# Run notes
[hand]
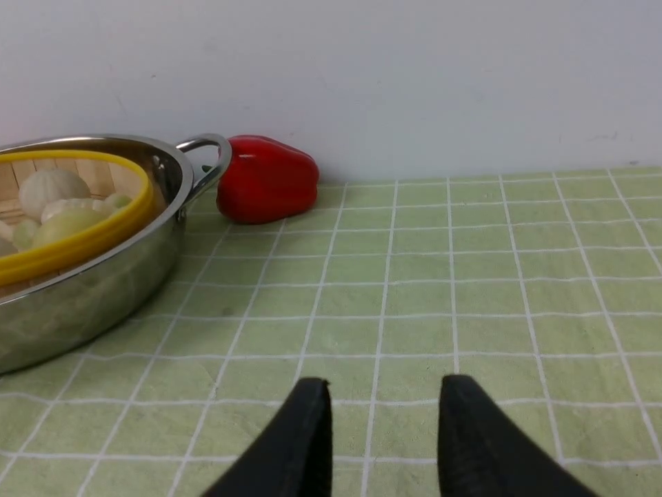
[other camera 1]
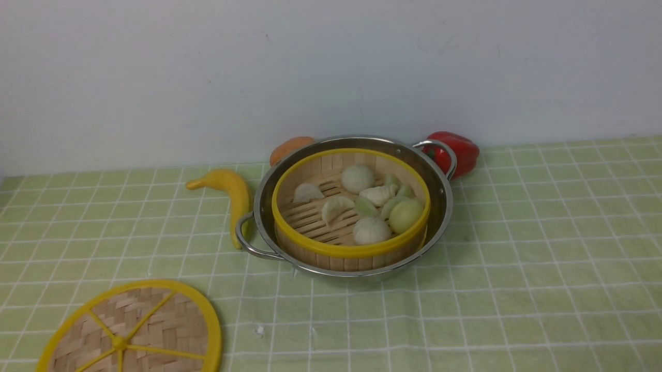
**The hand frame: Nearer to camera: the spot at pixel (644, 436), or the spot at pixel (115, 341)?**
the spot at pixel (644, 436)

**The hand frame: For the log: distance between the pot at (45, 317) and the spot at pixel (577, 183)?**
43.9 centimetres

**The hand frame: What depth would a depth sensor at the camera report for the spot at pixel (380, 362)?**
37.6 centimetres

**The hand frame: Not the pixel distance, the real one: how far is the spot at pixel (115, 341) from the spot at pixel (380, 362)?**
17.8 centimetres

